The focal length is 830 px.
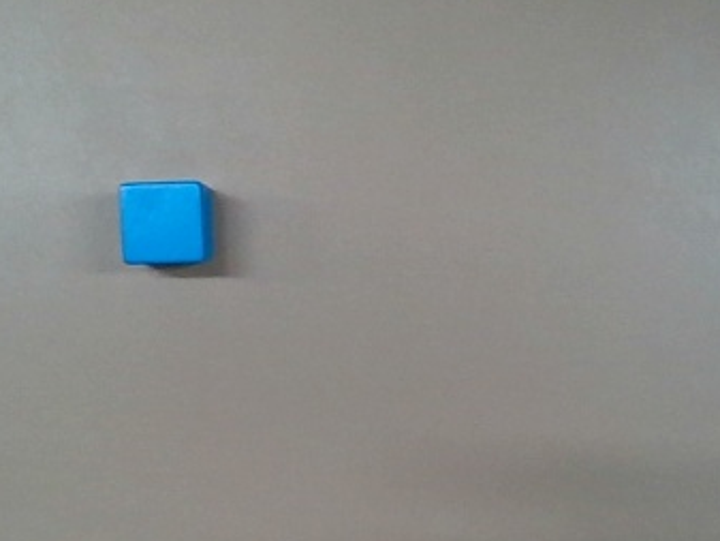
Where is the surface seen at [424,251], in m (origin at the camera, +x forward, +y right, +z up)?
(0.560, 0.042, 0.012)

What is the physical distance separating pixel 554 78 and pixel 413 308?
0.18m

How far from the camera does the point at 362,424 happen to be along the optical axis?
560 mm

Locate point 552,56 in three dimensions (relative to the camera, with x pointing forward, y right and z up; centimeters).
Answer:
(56.1, 12.5, 13.9)

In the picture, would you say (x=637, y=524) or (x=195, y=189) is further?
(x=637, y=524)

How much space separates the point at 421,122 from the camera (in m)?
0.56

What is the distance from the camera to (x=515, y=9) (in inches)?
22.03

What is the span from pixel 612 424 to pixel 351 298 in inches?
7.85

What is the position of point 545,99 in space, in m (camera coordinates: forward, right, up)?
(0.561, 0.122, 0.111)

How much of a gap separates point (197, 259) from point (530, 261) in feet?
0.73

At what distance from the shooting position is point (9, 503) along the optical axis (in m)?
0.55

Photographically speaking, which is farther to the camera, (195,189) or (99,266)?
(99,266)

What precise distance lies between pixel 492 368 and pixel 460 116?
0.555 feet

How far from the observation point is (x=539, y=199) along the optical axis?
56.3 cm

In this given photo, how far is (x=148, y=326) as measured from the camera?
552 millimetres

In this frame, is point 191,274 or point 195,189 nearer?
point 195,189

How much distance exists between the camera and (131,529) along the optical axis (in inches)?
21.79

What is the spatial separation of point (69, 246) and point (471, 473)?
313 mm

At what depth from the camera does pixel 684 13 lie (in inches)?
22.23

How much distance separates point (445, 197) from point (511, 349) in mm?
112

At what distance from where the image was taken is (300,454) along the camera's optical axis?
558 mm
